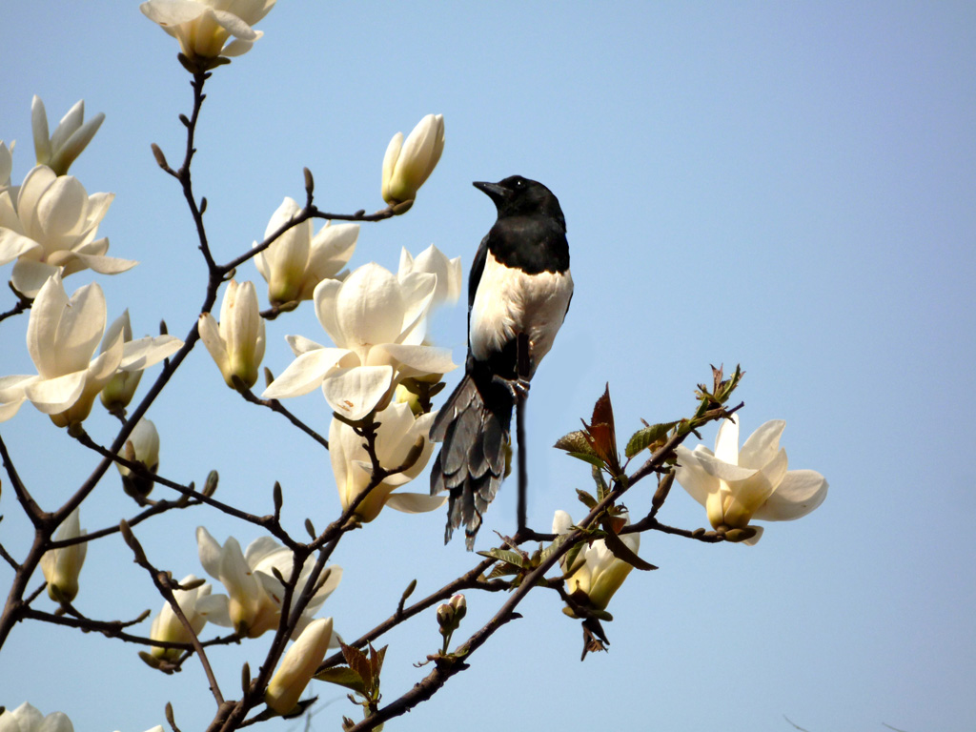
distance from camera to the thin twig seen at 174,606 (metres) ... 1.21
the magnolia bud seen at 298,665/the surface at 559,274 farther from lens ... surface at 559,274
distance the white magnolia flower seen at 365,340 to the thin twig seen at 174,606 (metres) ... 0.30
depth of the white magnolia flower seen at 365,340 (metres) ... 1.17
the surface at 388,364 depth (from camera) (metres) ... 1.18
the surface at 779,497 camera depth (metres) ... 1.25
